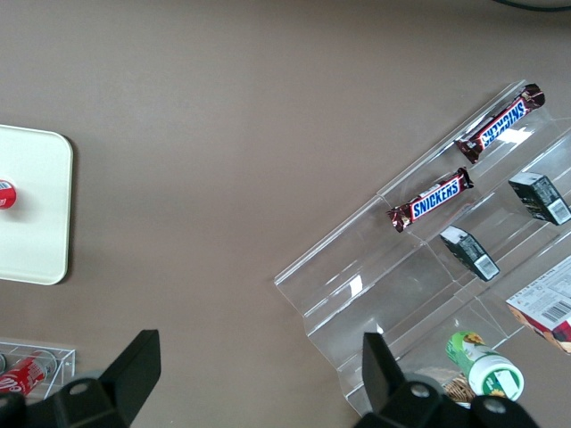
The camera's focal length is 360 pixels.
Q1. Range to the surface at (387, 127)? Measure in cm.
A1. 58.5 centimetres.

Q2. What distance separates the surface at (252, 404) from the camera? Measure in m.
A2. 0.647 metres.

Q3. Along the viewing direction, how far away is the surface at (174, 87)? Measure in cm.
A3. 57.6 centimetres.

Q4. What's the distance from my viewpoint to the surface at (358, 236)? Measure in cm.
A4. 60.1 centimetres.

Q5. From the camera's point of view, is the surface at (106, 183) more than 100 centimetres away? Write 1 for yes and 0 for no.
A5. 0

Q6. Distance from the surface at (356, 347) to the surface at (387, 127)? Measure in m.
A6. 0.383 metres.

